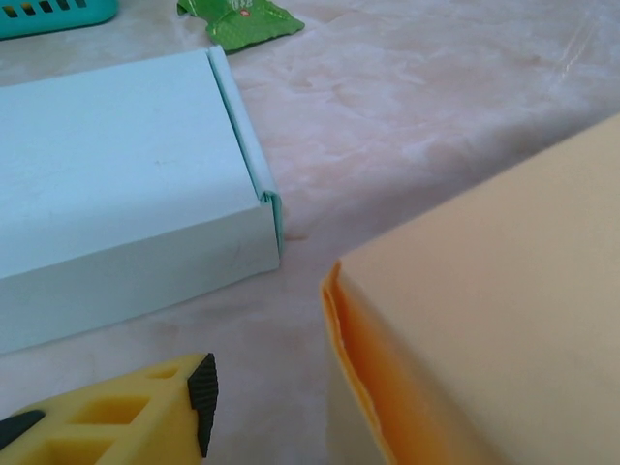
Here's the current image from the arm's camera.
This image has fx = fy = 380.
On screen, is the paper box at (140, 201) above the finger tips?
Yes.

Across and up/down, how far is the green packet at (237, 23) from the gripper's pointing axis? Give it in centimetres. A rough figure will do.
Left: 5 cm, then up: 9 cm.

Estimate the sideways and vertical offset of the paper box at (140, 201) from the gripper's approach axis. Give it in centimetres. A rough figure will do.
Left: 6 cm, then up: 3 cm.

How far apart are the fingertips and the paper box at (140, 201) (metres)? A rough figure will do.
0.08 m.

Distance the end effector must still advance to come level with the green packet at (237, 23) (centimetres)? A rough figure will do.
22 cm.

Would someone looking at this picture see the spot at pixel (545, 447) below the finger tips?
Yes.

